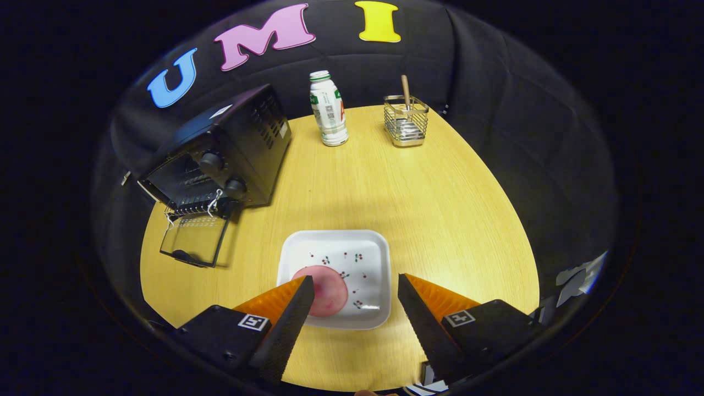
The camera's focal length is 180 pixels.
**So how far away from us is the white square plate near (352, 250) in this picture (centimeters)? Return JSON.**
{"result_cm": 24.5}

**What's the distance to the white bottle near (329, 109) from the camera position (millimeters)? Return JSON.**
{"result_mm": 309}

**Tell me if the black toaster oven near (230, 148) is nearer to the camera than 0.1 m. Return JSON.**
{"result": false}

